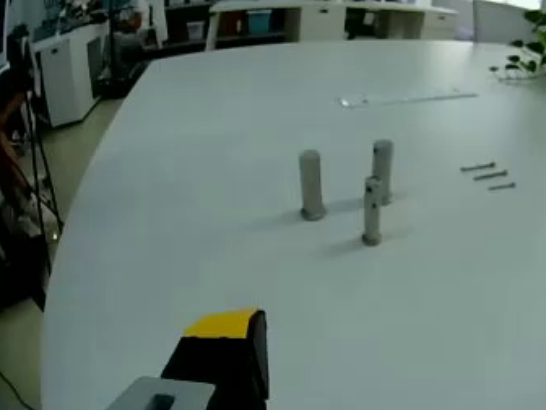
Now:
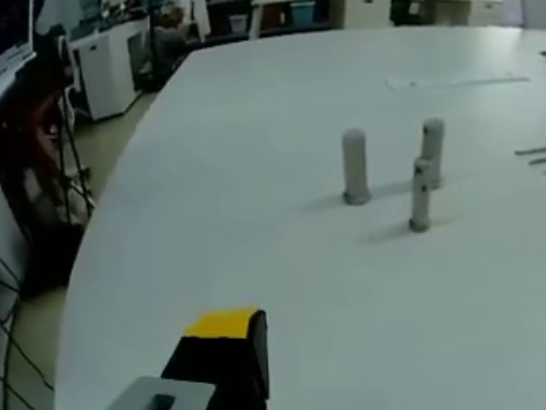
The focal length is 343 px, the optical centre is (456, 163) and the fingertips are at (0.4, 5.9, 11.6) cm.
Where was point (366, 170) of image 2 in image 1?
[321, 188]
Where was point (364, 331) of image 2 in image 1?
[326, 339]
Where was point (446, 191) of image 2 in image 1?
[395, 206]
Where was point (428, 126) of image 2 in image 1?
[377, 146]
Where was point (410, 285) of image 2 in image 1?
[365, 296]
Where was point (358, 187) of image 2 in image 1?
[314, 204]
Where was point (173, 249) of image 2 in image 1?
[142, 263]
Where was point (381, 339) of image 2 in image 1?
[342, 346]
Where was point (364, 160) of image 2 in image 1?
[319, 178]
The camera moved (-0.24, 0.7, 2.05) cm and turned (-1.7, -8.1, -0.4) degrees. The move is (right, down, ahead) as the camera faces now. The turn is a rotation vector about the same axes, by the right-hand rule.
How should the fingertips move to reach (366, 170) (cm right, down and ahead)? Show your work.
Match in image 1: (321, 188)
Lens distortion: small
Without the rotation = (321, 188) rotated by (1.7, 8.1, 0.4) degrees = (374, 176)
Parallax in x = 374 - 366 = 8 px, too small to triangulate
Estimated depth ~ 29.0 cm
Right of the camera ~ -7.8 cm
Down from the camera ~ 0.6 cm
Offset = (right, down, depth) - fingertips = (-7.8, 0.6, 29.0) - (0.4, 5.9, 11.6) = (-8.2, -5.3, 17.4) cm
If I closed now, would that point be between the fingertips? no
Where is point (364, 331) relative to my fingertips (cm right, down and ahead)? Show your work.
Match in image 1: (326, 339)
Lens distortion: too large to triangulate
Estimated depth ~ 19.2 cm
Right of the camera ~ -5.8 cm
Down from the camera ~ 10.5 cm
Offset = (right, down, depth) - fingertips = (-5.8, 10.5, 19.2) - (0.4, 5.9, 11.6) = (-6.2, 4.6, 7.6) cm
If I closed now, would that point be between the fingertips? no
